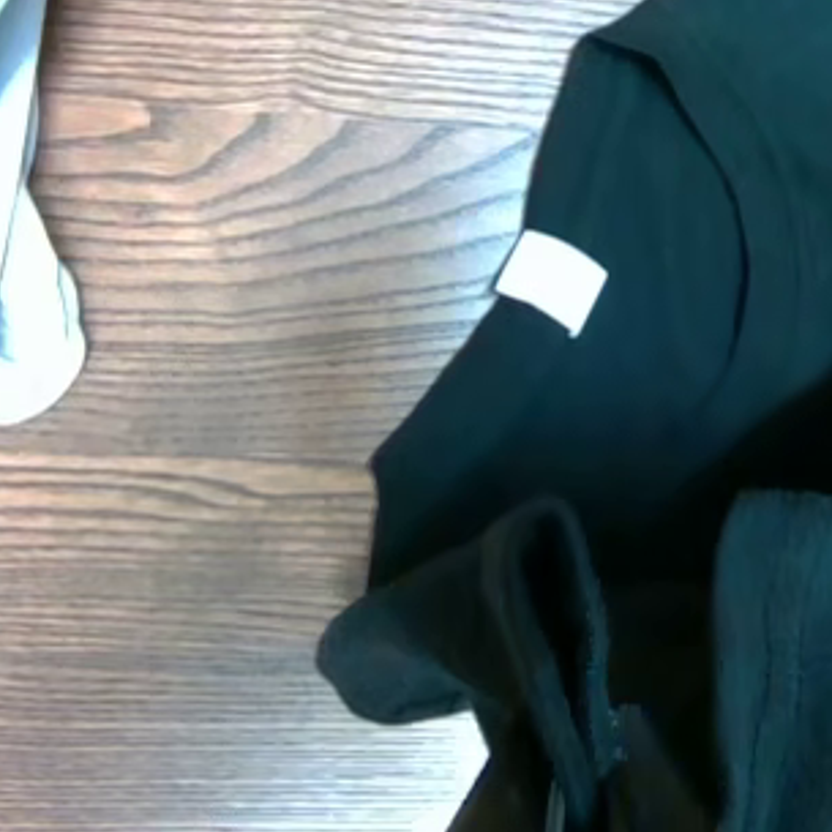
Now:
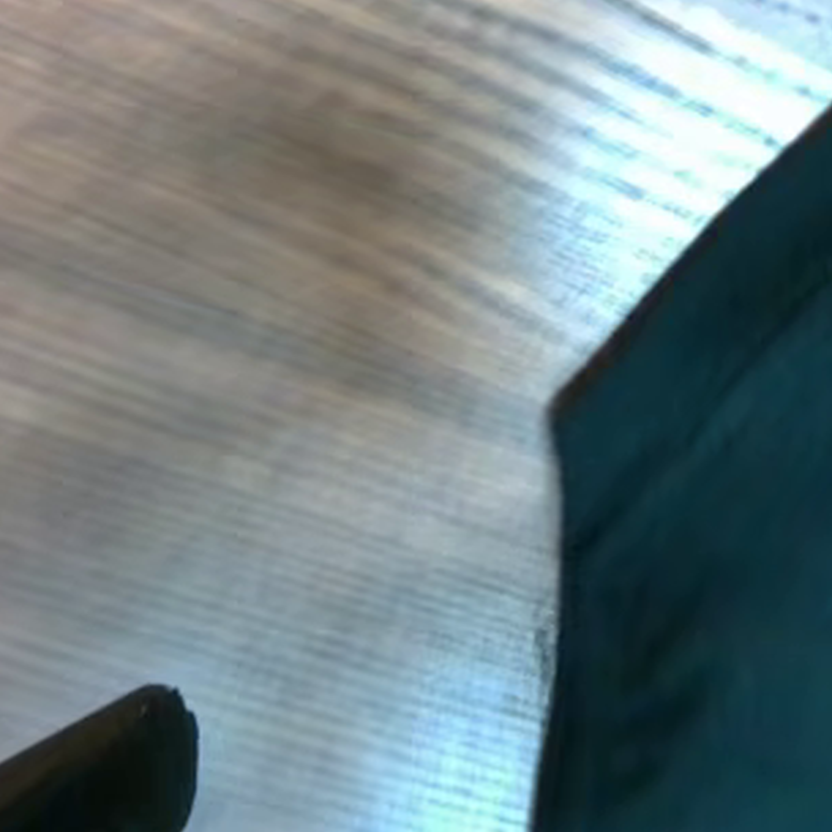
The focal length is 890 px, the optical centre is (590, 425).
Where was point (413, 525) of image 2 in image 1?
[370, 725]
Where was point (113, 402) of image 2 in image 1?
[221, 713]
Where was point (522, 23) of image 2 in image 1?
[348, 496]
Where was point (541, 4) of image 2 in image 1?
[353, 485]
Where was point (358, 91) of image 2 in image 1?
[287, 548]
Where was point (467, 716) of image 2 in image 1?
[425, 806]
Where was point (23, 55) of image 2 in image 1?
[144, 582]
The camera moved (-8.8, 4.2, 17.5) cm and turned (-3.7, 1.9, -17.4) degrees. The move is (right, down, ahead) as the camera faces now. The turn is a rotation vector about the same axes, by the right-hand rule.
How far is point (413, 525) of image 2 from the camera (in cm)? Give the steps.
Match in image 1: (370, 725)
Lens distortion: small
Corrected for the turn = (370, 725) rotated by (3.7, -1.9, 17.4) degrees = (272, 583)
Parallax in x = 272 − 413 = -141 px
Pixels from centre = 272 − 590 = -318 px
Depth = (focal length × move right − pixels from centre × move ahead) ÷ parallax = (890 × (-8.8) − (-318) × 17.5) ÷ (-141) = (-7832 − (-5565)) ÷ (-141) = -2267 ÷ (-141) = 16.1 cm
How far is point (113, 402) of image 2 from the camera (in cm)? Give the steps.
Match in image 1: (221, 713)
Lens distortion: small
Corrected for the turn = (221, 713) rotated by (3.7, -1.9, 17.4) degrees = (131, 529)
Parallax in y = 529 − 402 = 127 px
Pixels from centre = 529 − 425 = 104 px
Depth = (focal length × move down − pixels from centre × move ahead) ÷ parallax = (890 × 4.2 − 104 × 17.5) ÷ 127 = (3738 − 1820) ÷ 127 = 1918 ÷ 127 = 15.1 cm
